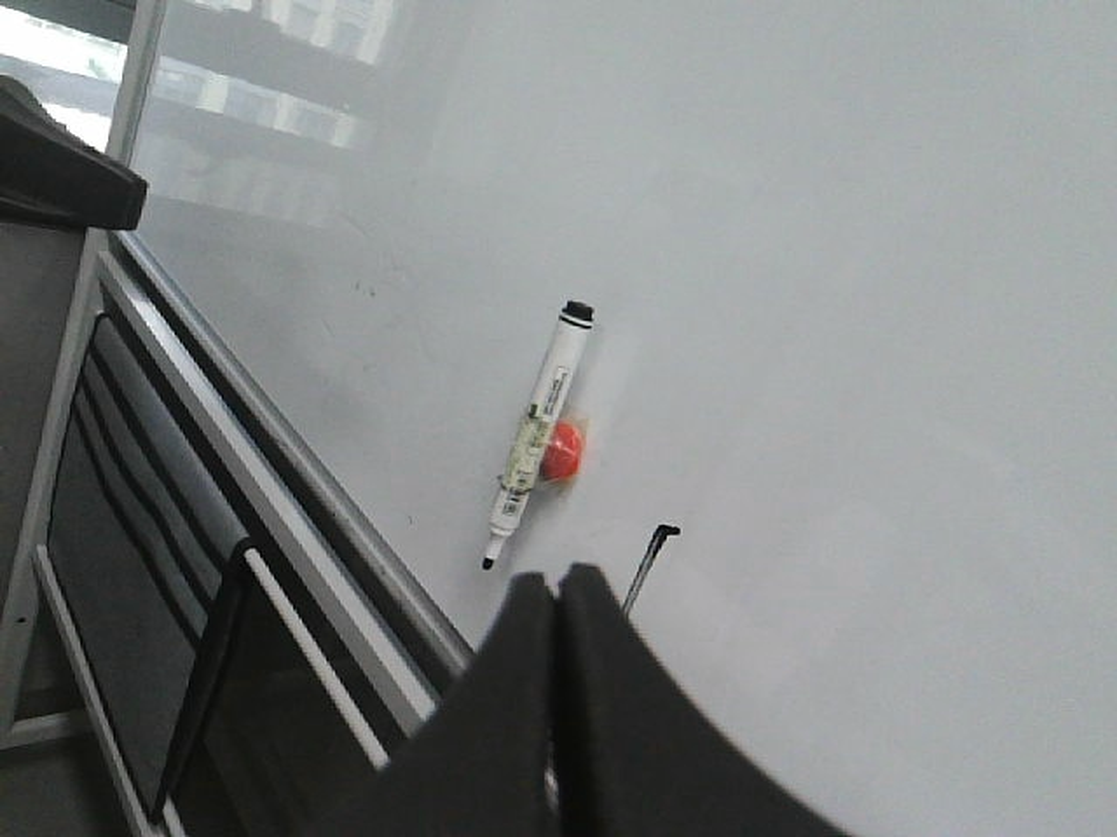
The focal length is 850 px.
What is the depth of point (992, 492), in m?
0.27
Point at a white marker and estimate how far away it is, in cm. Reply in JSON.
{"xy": [576, 321], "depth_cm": 38.2}
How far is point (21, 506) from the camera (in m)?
0.99
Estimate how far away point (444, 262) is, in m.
0.47
